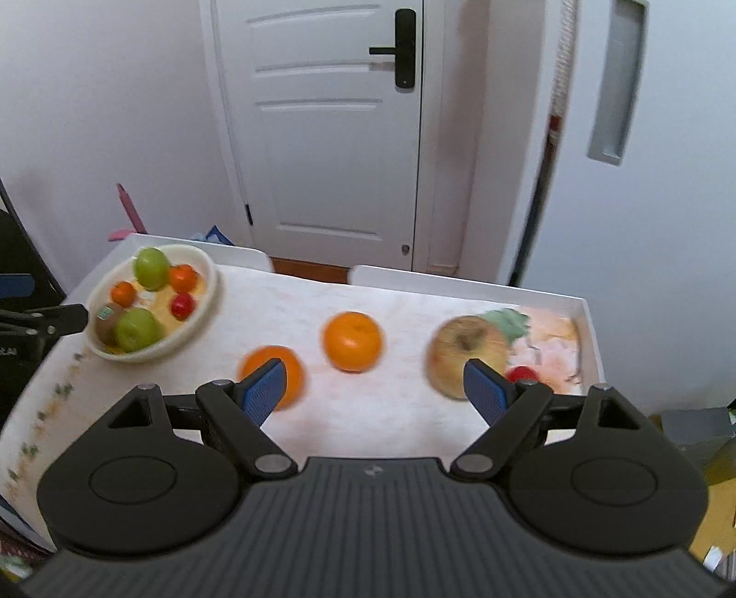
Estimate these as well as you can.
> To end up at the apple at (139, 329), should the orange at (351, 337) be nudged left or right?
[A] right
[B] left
[B] left
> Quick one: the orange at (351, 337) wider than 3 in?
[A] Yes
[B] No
[B] No
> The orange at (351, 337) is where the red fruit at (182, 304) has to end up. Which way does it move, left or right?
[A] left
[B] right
[B] right
